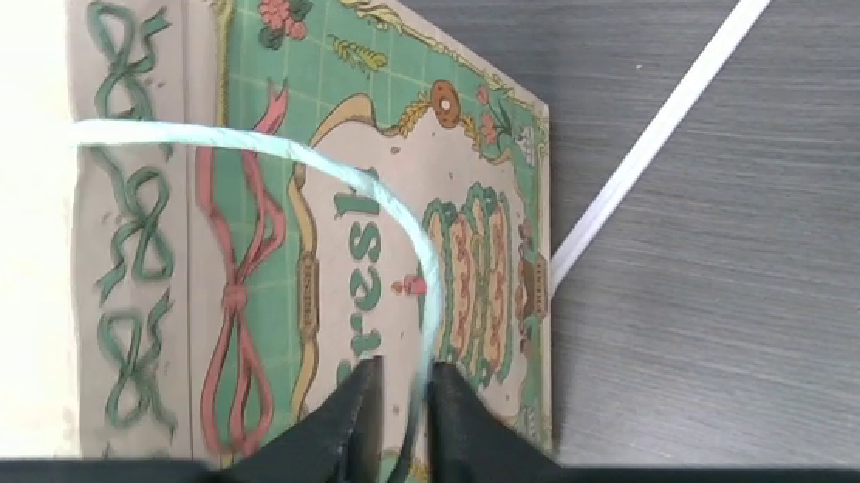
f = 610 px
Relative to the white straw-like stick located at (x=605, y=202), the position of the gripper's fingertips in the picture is lower.
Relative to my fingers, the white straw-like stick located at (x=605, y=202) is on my right.
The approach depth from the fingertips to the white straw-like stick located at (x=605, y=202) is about 0.178 meters.
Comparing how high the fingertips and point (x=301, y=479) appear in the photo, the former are higher.
